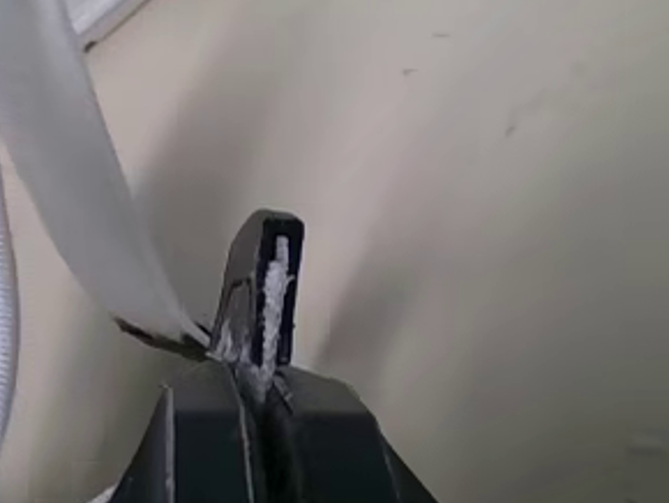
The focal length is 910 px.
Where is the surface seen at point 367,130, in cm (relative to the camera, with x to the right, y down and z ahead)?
(0.7, -2.7, 21.6)

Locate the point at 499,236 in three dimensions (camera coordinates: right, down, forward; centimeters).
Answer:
(3.1, -0.2, 17.9)

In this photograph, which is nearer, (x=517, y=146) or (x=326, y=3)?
(x=517, y=146)

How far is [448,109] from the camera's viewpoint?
0.688 ft

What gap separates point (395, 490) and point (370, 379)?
9.7 centimetres

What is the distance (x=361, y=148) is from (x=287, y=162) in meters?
0.019

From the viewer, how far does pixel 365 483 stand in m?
0.070

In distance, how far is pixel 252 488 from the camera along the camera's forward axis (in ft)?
0.223

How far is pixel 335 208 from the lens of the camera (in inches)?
7.97

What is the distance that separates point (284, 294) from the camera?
9.7cm

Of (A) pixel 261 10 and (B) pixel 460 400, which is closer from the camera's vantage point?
(B) pixel 460 400

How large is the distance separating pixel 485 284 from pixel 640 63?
0.059 metres

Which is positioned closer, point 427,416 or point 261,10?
point 427,416

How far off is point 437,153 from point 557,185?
29mm

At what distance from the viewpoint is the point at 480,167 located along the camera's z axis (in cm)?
19.4

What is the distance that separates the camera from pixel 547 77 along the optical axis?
0.204 metres

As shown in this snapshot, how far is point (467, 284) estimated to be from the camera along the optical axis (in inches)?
6.86

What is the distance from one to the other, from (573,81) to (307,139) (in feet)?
0.197

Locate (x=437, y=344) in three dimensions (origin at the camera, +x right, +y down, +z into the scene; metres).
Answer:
(0.018, 0.017, 0.167)

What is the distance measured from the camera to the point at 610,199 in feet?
0.577

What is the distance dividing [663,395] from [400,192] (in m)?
0.072
